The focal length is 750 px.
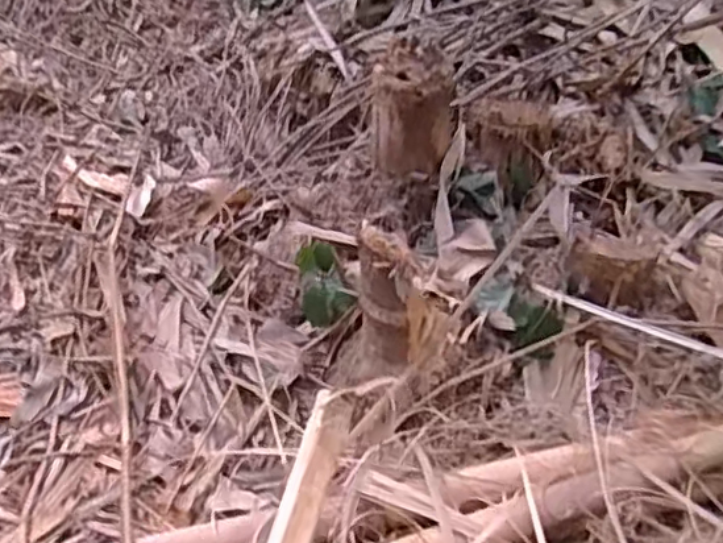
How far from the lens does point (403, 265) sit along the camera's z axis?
88.8 cm

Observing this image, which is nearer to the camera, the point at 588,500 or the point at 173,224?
the point at 588,500

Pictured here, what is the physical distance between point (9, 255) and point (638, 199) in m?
1.086

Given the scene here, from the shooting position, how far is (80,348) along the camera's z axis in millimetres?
1168

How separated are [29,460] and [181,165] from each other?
79.5cm

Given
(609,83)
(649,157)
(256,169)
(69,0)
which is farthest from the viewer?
(69,0)

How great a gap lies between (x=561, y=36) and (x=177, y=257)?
0.830 m

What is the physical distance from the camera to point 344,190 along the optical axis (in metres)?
1.259

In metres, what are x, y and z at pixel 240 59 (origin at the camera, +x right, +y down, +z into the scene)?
(-0.289, -0.504, 1.793)

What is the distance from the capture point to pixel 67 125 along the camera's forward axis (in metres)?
1.813

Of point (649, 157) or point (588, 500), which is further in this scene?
point (649, 157)

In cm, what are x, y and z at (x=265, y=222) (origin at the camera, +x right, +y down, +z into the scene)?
(-18.1, -9.3, 141.6)

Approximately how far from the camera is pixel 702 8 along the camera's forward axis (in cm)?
139.6

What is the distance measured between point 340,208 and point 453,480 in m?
0.535

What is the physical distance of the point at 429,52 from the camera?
1.153 meters

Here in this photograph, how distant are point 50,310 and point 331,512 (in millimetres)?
664

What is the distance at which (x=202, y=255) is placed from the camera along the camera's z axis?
1.367m

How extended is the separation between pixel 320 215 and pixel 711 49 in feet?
2.428

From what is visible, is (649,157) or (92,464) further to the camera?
(649,157)

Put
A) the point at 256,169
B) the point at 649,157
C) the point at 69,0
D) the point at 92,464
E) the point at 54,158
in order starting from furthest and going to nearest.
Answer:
the point at 69,0
the point at 54,158
the point at 256,169
the point at 649,157
the point at 92,464

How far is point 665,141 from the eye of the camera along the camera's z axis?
1246 mm

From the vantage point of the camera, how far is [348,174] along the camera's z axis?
1.263 metres

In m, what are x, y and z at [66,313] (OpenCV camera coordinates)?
(-0.484, 0.068, 1.228)
